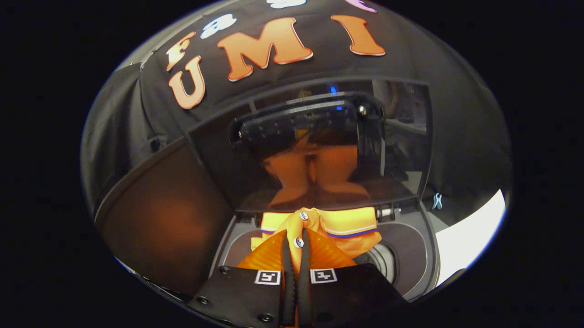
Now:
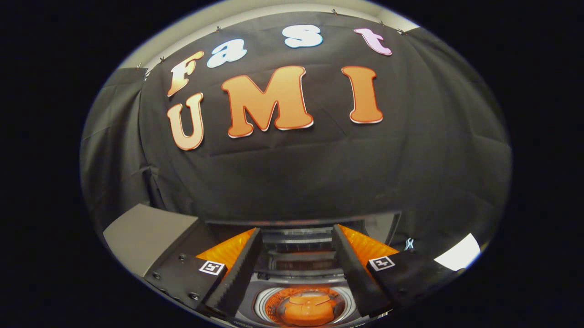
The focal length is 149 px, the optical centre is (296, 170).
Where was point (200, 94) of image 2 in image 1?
[198, 56]
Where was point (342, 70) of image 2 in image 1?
[331, 17]
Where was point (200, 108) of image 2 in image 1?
[199, 67]
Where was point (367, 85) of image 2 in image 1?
[360, 28]
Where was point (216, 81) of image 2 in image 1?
[211, 44]
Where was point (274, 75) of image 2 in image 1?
[266, 26]
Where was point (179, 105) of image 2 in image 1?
[179, 72]
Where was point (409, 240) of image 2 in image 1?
[438, 196]
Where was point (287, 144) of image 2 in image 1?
[290, 76]
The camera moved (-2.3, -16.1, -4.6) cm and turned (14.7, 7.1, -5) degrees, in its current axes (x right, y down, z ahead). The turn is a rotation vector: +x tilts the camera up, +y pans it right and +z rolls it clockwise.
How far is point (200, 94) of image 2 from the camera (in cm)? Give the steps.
In image 1: (198, 56)
Lens distortion: too large to triangulate
Estimated depth ≈ 54.9 cm
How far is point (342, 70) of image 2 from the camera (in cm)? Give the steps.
In image 1: (331, 17)
Lens distortion: too large to triangulate
Estimated depth ≈ 47.3 cm
